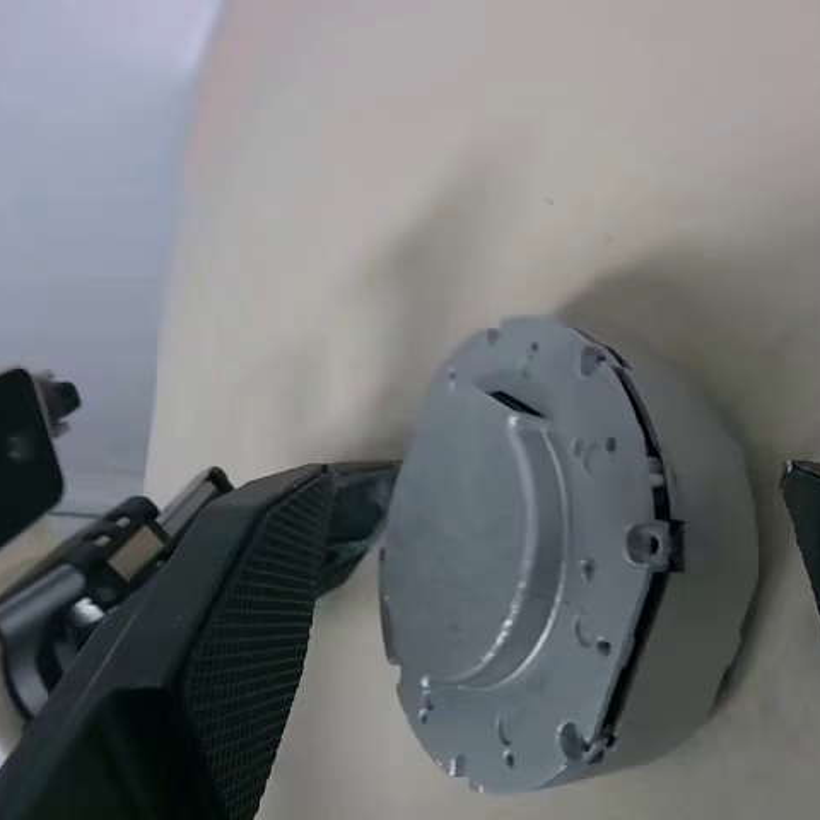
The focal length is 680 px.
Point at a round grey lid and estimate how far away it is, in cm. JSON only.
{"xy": [513, 590], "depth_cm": 11.2}
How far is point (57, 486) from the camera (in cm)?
19.3
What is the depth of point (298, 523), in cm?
8.4
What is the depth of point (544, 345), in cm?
11.4
